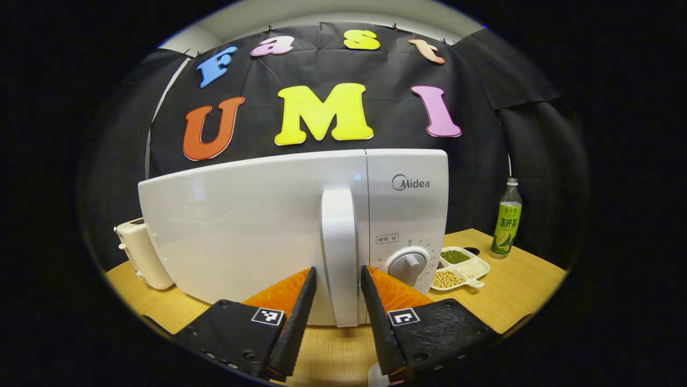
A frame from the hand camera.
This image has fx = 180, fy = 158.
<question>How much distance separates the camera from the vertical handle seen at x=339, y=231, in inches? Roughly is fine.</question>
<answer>4 inches.</answer>
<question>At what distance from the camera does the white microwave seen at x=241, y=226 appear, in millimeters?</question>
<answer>118 millimeters.</answer>
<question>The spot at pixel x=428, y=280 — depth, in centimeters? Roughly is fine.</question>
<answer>13 centimeters.</answer>
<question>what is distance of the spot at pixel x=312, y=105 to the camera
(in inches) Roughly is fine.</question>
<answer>21 inches.</answer>
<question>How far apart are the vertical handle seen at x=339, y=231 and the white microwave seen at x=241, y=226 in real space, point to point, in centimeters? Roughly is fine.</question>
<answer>8 centimeters.</answer>
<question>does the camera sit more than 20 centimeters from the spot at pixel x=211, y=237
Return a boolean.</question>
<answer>False</answer>
